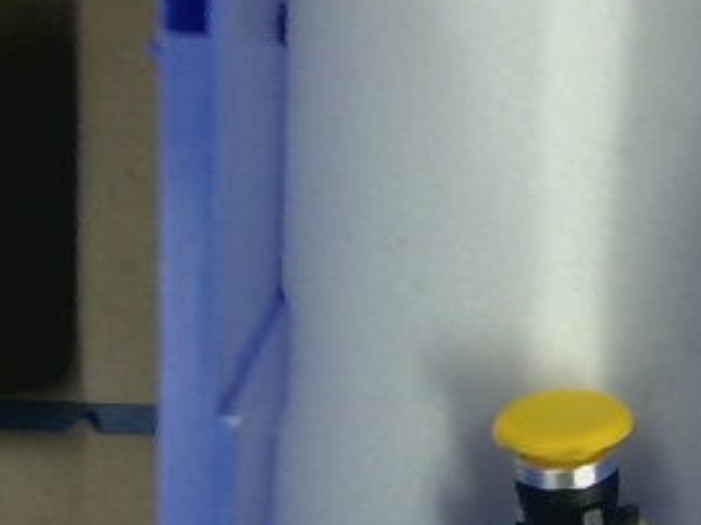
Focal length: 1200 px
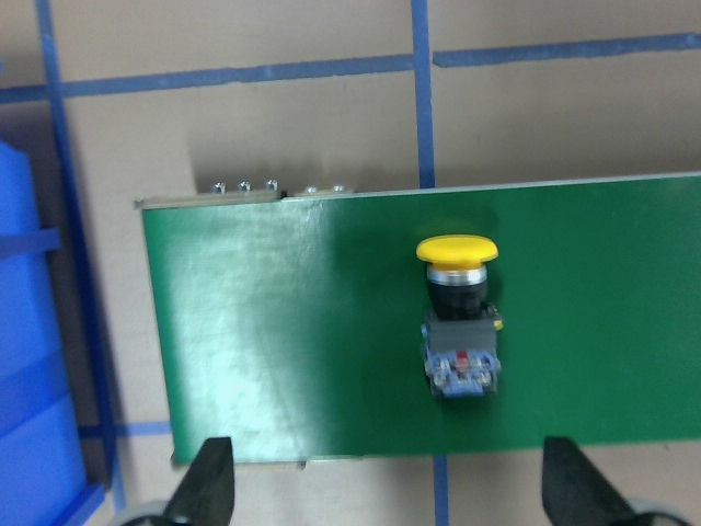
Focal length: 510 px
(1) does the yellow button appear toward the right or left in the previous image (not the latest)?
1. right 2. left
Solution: 1.
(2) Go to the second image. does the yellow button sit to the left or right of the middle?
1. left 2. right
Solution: 2.
